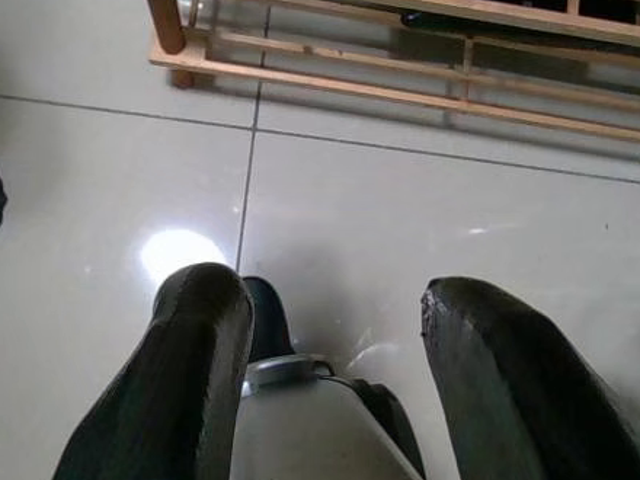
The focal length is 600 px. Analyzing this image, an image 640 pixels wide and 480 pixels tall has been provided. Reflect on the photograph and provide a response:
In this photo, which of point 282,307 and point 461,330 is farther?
point 282,307

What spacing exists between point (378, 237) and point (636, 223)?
31.2cm

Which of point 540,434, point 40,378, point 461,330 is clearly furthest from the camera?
point 40,378

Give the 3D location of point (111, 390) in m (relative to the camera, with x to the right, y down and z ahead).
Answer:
(-0.024, 0.017, 0.067)

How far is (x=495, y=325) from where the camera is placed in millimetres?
80

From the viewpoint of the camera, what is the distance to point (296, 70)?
0.662 m

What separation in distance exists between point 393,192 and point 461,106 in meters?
0.119

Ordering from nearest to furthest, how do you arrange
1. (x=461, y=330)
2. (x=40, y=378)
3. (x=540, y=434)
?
(x=540, y=434), (x=461, y=330), (x=40, y=378)

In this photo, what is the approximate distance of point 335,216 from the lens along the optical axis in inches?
26.59

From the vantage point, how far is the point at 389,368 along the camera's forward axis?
0.679m

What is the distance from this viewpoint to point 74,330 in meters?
0.631

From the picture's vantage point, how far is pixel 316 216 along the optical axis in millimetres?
673

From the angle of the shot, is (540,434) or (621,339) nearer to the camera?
(540,434)

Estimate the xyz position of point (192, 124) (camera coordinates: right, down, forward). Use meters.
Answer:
(-0.142, -0.129, 0.654)

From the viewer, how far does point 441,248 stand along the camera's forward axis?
2.263 ft

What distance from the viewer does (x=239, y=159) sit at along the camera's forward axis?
659 millimetres

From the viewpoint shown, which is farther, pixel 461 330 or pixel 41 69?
pixel 41 69

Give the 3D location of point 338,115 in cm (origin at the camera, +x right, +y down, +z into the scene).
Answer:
(2.0, -14.1, 67.5)

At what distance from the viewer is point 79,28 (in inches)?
25.18

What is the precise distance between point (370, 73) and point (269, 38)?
120mm

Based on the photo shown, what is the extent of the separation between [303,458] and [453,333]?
9.9cm

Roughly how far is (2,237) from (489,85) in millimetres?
568

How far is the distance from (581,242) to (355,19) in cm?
36.8
